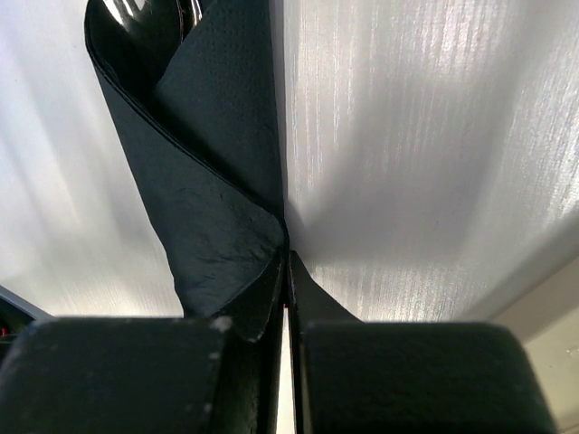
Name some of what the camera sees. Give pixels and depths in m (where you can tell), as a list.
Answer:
- utensils [116, 11]
- paper napkin [213, 181]: 0.138 m

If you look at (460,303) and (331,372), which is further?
(460,303)

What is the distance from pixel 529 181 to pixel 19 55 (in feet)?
0.762

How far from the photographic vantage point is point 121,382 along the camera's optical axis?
30mm

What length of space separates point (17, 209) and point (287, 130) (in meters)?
0.262

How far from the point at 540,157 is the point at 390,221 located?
4.7 cm

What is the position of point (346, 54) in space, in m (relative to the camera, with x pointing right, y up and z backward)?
(0.016, 0.048, -0.104)

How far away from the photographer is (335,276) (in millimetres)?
147

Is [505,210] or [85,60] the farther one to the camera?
[85,60]

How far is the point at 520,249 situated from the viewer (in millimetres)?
106

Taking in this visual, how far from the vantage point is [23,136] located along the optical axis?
8.56 inches

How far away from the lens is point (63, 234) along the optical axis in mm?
255

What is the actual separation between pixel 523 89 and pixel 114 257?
9.27 inches

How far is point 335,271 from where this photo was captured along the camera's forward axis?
0.146m

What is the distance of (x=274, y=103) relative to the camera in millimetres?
118

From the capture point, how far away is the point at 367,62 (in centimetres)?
10.2

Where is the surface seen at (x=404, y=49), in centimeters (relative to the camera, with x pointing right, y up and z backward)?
(3.1, 4.6, -9.6)
